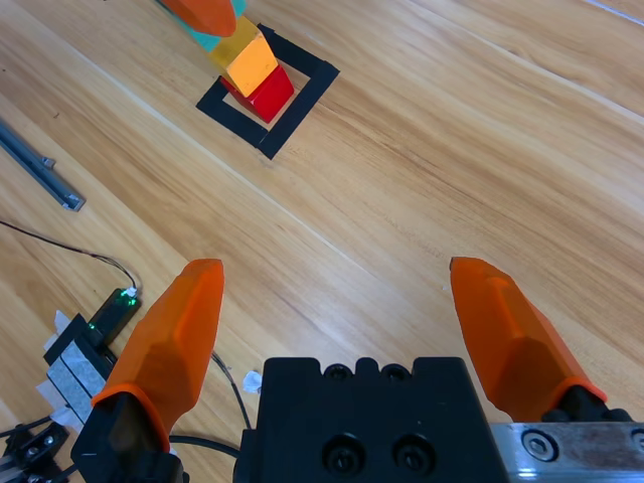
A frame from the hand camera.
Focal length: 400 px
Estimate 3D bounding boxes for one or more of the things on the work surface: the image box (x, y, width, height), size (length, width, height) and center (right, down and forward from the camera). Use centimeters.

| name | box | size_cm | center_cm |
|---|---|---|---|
| black electronic device | [44, 289, 97, 135] | [10.8, 8.2, 2.1] | [-20.6, 9.0, 35.5] |

